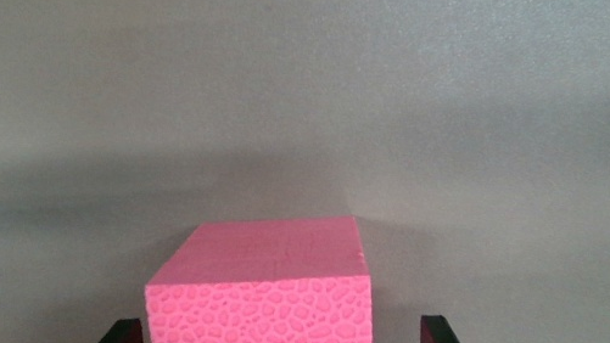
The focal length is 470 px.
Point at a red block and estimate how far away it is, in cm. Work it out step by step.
Pixel: (259, 307)
Opposite edges: (152, 333), (371, 329)
Span in pixels = √((371 − 152)² + (333 − 329)²) = 219 px
Real span ≈ 5.6 cm
Depth = focal length × real span ÷ span in pixels = 470 × 5.6 ÷ 219 = 12.0 cm
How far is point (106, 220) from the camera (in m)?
0.184
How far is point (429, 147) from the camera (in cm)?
17.9
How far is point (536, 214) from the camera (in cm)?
18.2
